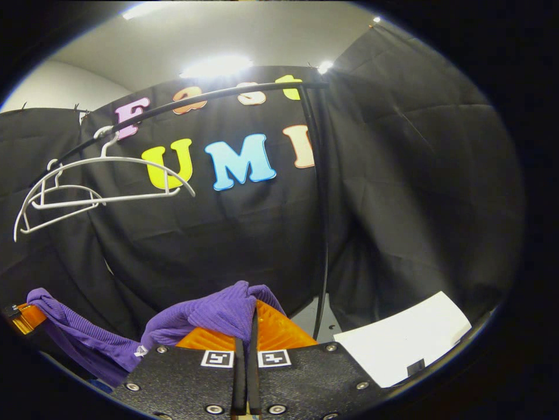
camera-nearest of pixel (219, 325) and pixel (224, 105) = pixel (219, 325)
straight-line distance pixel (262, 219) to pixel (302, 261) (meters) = 0.412
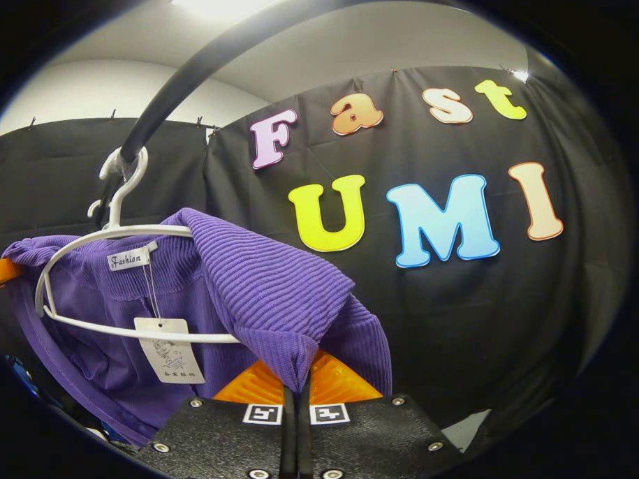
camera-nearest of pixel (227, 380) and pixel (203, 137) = pixel (227, 380)
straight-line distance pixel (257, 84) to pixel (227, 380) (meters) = 3.009
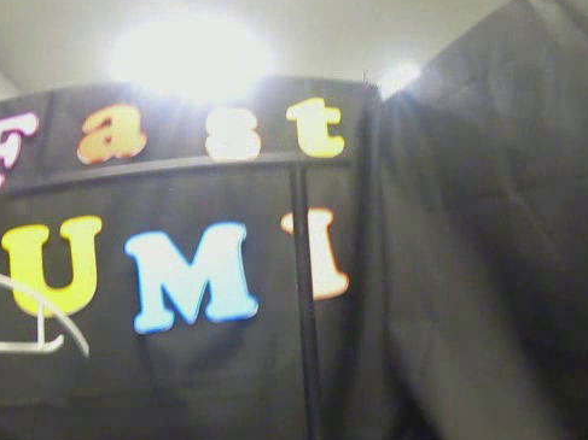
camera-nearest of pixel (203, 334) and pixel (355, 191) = pixel (203, 334)
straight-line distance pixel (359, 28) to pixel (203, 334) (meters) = 2.694
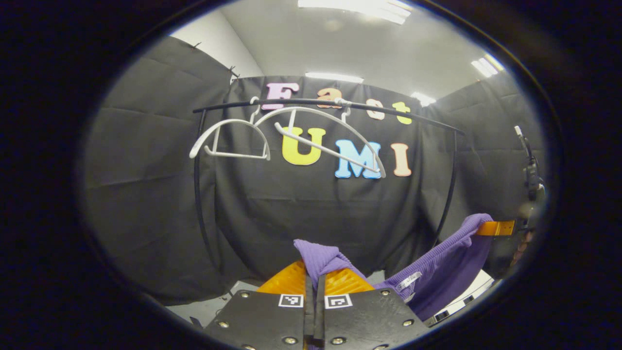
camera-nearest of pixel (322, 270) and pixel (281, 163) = pixel (322, 270)
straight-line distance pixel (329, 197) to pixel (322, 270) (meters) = 0.963
